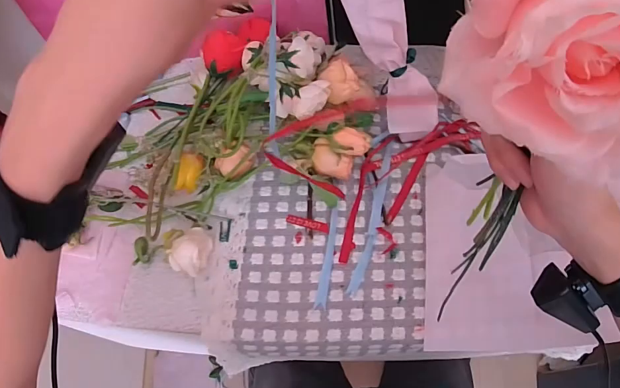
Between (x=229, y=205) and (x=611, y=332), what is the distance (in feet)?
1.33

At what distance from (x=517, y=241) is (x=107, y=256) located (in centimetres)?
45.9

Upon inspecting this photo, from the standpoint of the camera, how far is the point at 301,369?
24.51 inches

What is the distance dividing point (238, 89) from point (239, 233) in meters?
0.15

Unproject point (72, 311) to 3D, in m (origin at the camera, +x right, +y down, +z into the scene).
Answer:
(-0.279, 0.134, 0.406)

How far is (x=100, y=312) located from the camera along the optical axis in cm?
40.7

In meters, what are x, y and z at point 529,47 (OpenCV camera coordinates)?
(0.064, -0.043, 0.101)

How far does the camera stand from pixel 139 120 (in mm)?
528

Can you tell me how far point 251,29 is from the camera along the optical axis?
0.50 metres

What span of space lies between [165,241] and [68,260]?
0.15 m

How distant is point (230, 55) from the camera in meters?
0.46

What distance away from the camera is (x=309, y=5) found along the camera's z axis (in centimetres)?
48.2

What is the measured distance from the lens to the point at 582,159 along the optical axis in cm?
12.7

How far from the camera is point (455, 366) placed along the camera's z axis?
0.63m

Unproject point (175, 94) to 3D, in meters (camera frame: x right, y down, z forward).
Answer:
(-0.184, -0.141, 0.534)

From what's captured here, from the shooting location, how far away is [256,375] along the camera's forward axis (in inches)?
25.90
